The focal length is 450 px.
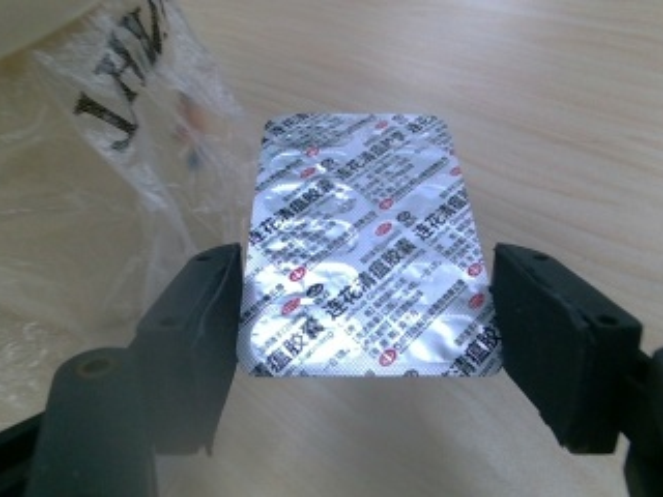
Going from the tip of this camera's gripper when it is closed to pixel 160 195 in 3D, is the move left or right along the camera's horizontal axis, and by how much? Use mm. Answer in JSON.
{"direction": "left", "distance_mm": 61}

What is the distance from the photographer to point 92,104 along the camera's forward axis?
0.128m

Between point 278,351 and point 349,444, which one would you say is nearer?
point 278,351

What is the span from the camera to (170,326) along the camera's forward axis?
2.69 inches

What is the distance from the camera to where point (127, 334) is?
17.7 cm

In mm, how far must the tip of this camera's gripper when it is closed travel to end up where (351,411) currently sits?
79

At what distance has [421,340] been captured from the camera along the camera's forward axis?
0.083m

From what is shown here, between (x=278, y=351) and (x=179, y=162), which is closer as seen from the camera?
(x=278, y=351)

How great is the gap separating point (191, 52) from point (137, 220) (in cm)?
7.1

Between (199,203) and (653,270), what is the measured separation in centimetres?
18.2

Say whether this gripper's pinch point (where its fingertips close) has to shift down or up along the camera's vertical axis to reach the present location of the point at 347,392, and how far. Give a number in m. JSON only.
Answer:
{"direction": "down", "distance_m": 0.049}

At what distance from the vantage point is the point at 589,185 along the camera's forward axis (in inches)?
8.50

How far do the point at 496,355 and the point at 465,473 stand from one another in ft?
0.291

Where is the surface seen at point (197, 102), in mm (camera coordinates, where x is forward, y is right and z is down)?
(166, -49, -54)

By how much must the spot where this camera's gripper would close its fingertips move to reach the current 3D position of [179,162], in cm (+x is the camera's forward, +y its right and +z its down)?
(3.6, -5.8, -3.5)

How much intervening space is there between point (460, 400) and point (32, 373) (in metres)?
0.160

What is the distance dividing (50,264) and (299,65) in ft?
0.733

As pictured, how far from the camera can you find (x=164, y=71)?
15.4cm

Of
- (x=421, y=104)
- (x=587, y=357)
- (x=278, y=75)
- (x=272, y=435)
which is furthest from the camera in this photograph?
(x=278, y=75)

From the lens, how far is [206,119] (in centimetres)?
16.7

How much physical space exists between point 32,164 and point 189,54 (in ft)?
0.246

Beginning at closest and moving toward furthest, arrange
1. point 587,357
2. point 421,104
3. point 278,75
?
1. point 587,357
2. point 421,104
3. point 278,75

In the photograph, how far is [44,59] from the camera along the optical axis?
0.120 metres

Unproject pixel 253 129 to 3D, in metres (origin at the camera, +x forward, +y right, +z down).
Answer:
(0.279, -0.048, -0.074)

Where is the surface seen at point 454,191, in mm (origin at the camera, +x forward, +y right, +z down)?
(104, 28, -13)

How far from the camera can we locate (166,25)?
16.4 cm

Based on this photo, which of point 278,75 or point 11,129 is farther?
point 278,75
